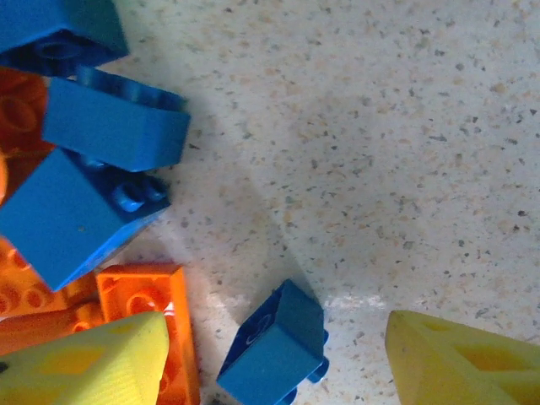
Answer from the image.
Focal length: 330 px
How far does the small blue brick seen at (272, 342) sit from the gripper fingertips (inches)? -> 0.4 in, roughly.
